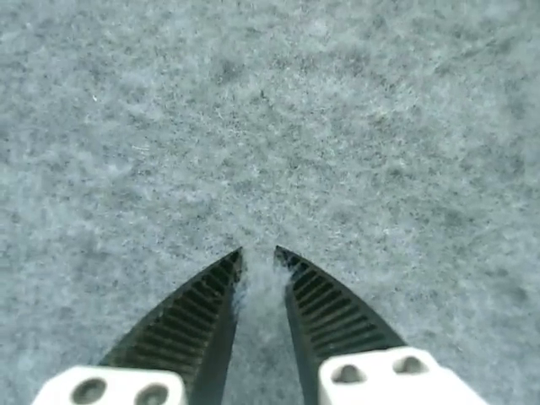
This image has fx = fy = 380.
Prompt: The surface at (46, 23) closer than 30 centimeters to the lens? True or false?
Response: true

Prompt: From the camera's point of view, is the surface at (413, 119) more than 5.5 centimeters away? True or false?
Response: true

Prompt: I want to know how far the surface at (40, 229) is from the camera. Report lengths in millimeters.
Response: 137 millimeters

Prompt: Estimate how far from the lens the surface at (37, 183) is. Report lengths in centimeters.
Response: 13.9 centimeters

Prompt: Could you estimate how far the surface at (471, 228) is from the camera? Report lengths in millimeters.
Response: 133 millimeters

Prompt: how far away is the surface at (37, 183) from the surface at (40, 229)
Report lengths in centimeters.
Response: 1.7 centimeters

